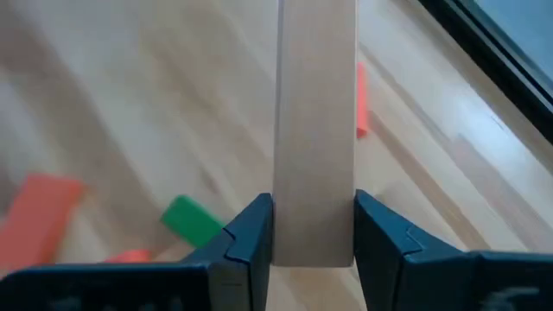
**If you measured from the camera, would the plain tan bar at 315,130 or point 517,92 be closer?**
Pretty sure it's the plain tan bar at 315,130.

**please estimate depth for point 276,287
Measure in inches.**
The depth is 8.2 in.

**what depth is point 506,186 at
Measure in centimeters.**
25.6 cm.

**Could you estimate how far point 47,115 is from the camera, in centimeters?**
Point 47,115 sits about 21.7 cm away.

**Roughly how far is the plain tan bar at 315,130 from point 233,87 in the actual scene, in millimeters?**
Roughly 159 mm in a straight line.

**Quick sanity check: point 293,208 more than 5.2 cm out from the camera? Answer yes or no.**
Yes

